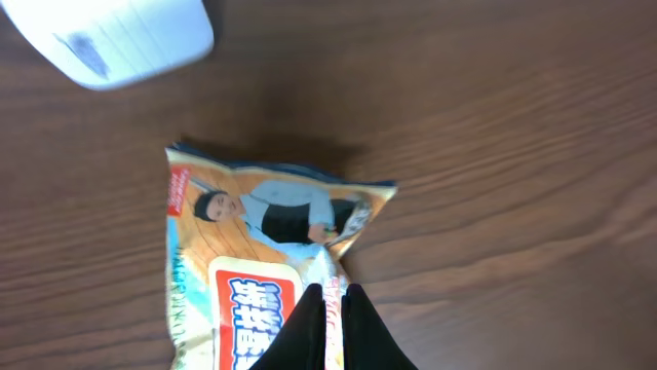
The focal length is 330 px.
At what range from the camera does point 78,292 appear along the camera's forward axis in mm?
208

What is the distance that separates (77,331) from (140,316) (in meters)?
0.037

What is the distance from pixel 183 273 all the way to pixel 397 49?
0.707 feet

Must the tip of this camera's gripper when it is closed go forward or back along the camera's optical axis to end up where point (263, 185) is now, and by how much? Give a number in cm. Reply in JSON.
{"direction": "forward", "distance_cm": 8.4}

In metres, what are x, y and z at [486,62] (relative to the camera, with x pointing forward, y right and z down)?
(0.266, 0.125, -0.099)

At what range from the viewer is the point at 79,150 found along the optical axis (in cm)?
21.9

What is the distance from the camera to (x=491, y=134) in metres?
0.258

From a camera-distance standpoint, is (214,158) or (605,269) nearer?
(214,158)

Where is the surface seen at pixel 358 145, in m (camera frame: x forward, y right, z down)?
(0.243, 0.020, -0.029)

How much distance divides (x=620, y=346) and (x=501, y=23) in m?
0.268

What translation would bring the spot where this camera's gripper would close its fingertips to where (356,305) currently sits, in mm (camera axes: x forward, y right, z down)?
(-15, 7, -5)

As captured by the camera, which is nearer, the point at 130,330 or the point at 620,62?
the point at 130,330

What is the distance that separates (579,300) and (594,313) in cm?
1.5

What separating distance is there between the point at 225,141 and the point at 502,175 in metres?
0.208

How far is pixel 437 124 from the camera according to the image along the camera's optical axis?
253 millimetres

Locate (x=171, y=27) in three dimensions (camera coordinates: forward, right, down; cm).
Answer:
(19.2, -9.2, -9.2)

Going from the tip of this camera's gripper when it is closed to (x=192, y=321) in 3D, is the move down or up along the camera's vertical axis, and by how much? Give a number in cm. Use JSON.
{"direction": "down", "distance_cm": 3.6}

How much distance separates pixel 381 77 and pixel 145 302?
22.6 cm

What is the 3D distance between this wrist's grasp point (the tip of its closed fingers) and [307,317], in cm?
1.9

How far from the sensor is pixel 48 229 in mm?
210

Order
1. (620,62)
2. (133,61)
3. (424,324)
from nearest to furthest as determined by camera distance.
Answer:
1. (133,61)
2. (424,324)
3. (620,62)

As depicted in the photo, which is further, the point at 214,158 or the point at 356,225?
the point at 214,158

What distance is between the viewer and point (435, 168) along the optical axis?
0.815ft

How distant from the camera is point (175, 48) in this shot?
208 mm

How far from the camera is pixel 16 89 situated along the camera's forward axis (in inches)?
8.59

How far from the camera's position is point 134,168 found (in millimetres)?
222

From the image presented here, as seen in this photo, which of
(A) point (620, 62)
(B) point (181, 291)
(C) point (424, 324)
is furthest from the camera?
(A) point (620, 62)
